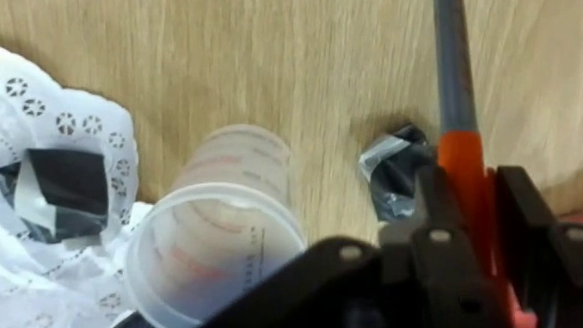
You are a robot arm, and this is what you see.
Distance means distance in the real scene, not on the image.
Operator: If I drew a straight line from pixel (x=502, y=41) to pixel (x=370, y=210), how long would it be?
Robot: approximately 0.141 m
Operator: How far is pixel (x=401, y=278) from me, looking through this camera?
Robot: approximately 0.121 m
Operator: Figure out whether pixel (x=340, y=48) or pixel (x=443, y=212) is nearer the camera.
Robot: pixel (x=443, y=212)
